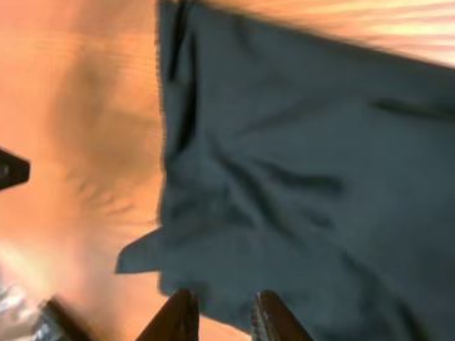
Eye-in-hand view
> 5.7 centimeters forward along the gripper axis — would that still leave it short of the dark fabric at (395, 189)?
Yes.
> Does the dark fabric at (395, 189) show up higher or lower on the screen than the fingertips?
Higher.
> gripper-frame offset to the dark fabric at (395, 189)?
Right by 9.5 centimeters, down by 3.7 centimeters, forward by 12.7 centimeters.
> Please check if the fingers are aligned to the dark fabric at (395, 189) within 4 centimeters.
No.
